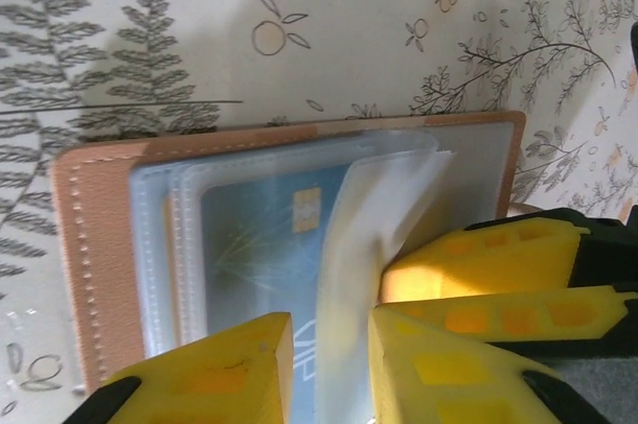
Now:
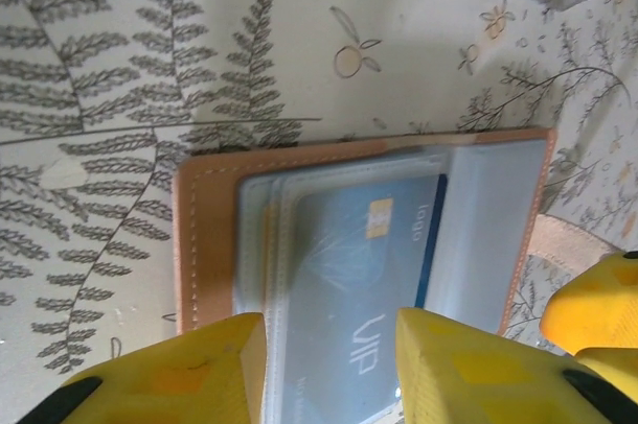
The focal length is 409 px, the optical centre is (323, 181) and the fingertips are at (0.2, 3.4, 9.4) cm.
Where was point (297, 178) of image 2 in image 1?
[200, 167]
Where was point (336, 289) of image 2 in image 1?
[262, 290]
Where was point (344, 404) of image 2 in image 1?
[294, 412]
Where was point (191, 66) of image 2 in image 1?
[74, 43]
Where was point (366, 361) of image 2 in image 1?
[309, 367]
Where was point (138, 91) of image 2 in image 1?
[9, 71]
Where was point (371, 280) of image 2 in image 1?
[305, 278]
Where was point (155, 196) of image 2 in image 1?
[45, 188]
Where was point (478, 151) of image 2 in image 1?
[431, 136]
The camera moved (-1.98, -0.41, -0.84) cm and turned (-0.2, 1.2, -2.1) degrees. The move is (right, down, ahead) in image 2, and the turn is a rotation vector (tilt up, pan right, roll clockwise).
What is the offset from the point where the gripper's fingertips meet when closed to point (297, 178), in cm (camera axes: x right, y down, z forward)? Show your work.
Same point in image 1: (200, 167)
Lens distortion: small
Without the rotation = (200, 167) rotated by (0.2, -1.2, 2.1) degrees = (191, 161)
Parallax in x = 191 - 297 = -106 px
Pixels from centre = 191 - 323 = -132 px
Depth = (focal length * move right - pixels from centre * move ahead) / parallax = (409 * (-1.98) - (-132) * (-0.84)) / (-106) = (-809.82 - 110.88) / (-106) = -920.7 / (-106) = 8.7 cm
Right of the camera = (x - centre x) * depth / focal length = (297 - 323) * 8.7 / 409 = -0.6 cm
Down from the camera = (y - centre y) * depth / focal length = (178 - 181) * 8.7 / 409 = -0.1 cm
From the fingertips = (right, down, depth) - fingertips = (-0.6, -0.1, 8.7) - (0.2, 3.4, 9.4) = (-0.8, -3.5, -0.7) cm
Would closing now pinch that exact spot? no
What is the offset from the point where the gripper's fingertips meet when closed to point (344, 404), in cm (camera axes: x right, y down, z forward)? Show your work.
Same point in image 1: (294, 412)
Lens distortion: small
Without the rotation = (294, 412) rotated by (0.2, -1.2, 2.1) degrees = (277, 409)
Parallax in x = 277 - 344 = -67 px
Pixels from centre = 277 - 323 = -46 px
Depth = (focal length * move right - pixels from centre * move ahead) / parallax = (409 * (-1.98) - (-46) * (-0.84)) / (-67) = (-809.82 - 38.64) / (-67) = -848.46 / (-67) = 12.7 cm
Right of the camera = (x - centre x) * depth / focal length = (344 - 323) * 12.7 / 409 = 0.7 cm
Down from the camera = (y - centre y) * depth / focal length = (404 - 181) * 12.7 / 409 = 6.9 cm
From the fingertips = (right, down, depth) - fingertips = (0.7, 6.9, 12.7) - (0.2, 3.4, 9.4) = (0.5, 3.5, 3.3) cm
Would closing now pinch that exact spot? no
